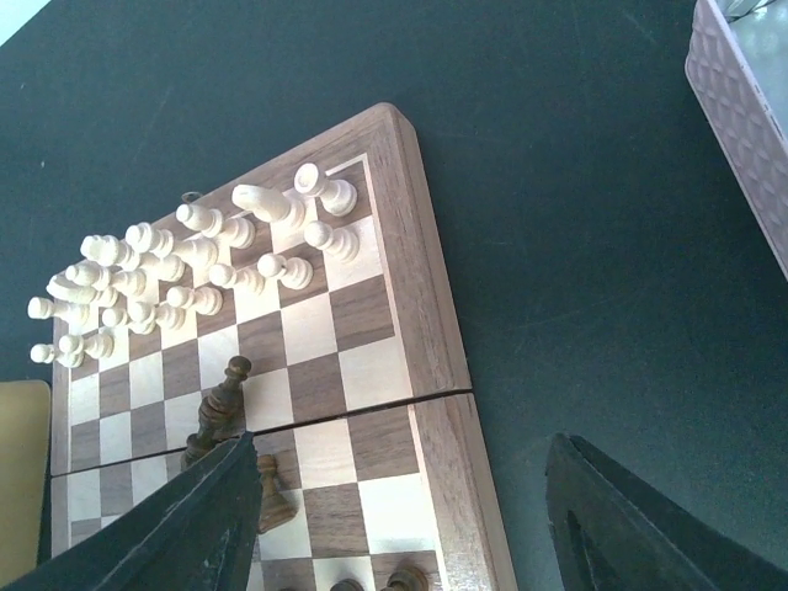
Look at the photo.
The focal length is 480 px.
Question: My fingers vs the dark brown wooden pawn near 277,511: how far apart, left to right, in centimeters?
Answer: left: 5.3 centimeters

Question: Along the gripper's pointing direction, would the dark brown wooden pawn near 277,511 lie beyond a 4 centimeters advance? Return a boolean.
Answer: true

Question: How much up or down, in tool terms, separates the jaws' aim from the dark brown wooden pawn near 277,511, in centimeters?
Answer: down: 10.6 centimeters

